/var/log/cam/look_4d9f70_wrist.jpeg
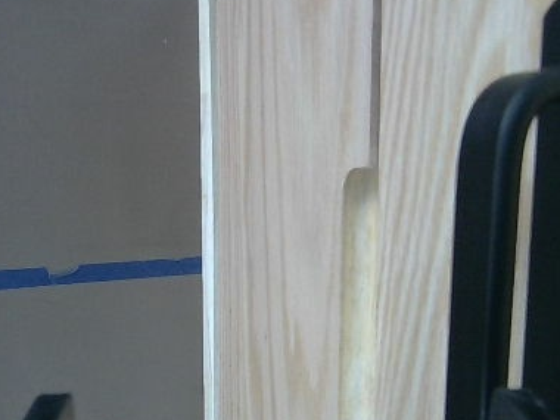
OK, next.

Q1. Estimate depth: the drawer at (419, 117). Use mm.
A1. 212 mm

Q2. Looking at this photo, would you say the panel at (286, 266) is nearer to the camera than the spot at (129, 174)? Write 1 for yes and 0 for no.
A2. 1

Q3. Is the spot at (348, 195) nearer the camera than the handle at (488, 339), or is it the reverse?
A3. the handle at (488, 339)

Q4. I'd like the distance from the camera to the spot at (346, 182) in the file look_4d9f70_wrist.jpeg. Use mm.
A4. 251 mm

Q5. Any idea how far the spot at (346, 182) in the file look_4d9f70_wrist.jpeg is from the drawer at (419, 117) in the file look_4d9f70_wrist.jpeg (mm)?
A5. 46 mm

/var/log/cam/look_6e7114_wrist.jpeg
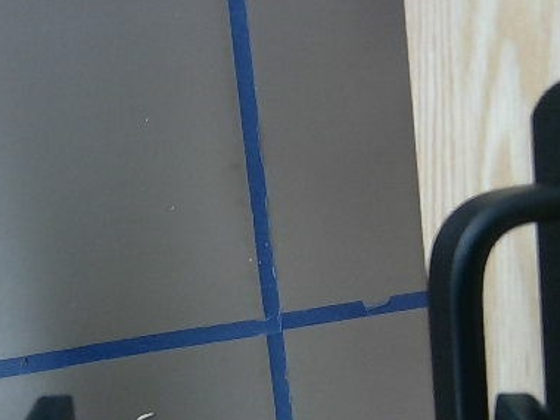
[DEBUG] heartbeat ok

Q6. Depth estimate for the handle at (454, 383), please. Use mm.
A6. 133 mm

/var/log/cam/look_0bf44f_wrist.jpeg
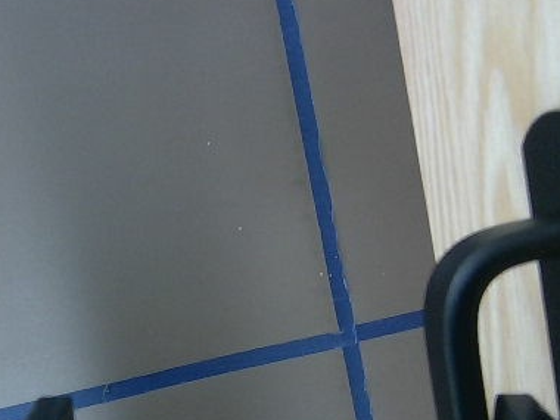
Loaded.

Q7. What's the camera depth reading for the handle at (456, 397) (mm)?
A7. 141 mm

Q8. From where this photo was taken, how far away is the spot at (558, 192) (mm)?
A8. 186 mm

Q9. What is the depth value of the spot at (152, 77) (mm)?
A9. 371 mm

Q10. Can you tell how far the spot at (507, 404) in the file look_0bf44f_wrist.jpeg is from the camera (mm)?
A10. 138 mm

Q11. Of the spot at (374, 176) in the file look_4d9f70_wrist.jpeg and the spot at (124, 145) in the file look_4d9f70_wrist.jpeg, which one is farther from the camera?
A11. the spot at (124, 145) in the file look_4d9f70_wrist.jpeg

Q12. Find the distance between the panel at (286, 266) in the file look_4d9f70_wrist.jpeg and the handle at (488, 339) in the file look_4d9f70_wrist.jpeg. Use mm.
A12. 151 mm

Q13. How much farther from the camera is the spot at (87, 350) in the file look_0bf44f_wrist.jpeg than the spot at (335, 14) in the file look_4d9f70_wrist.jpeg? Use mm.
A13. 117 mm

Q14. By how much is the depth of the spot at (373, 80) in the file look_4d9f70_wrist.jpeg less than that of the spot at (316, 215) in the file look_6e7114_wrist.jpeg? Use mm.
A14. 159 mm

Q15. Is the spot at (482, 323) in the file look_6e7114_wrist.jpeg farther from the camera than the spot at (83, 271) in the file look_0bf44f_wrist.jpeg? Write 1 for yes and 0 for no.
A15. 0

